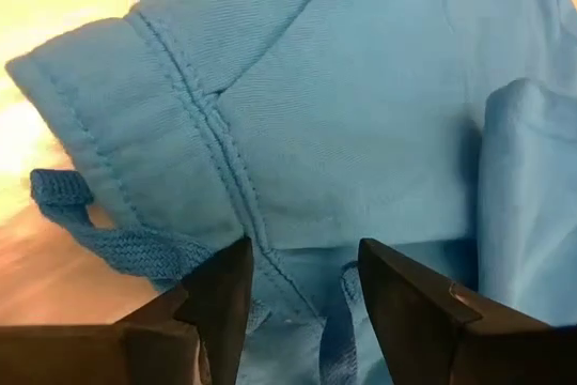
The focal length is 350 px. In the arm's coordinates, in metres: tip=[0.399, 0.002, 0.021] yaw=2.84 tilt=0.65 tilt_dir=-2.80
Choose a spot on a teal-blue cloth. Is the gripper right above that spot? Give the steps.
Teal-blue cloth: pixel (271, 121)
Going straight down, the gripper lands at: (291, 254)
Error right in the picture ~ -0.005 m
Error up in the picture ~ 0.044 m
Picture right, in the arm's axes = (cos(yaw), sin(yaw)) = (cos(2.84), sin(2.84)) = (-0.955, 0.297)
Picture up, in the arm's axes = (-sin(yaw), cos(yaw)) = (-0.297, -0.955)
Move = error right * picture right + error up * picture up = -0.005 * (-0.955, 0.297) + 0.044 * (-0.297, -0.955) = (-0.008, -0.044) m
Goal = tip + move = (0.399, 0.002) + (-0.008, -0.044) = (0.391, -0.042) m
Length of the move = sqrt((-0.008)**2 + (-0.044)**2) = 0.045 m
Lined up (within 0.02 m)? 0.045 >= 0.02, so no
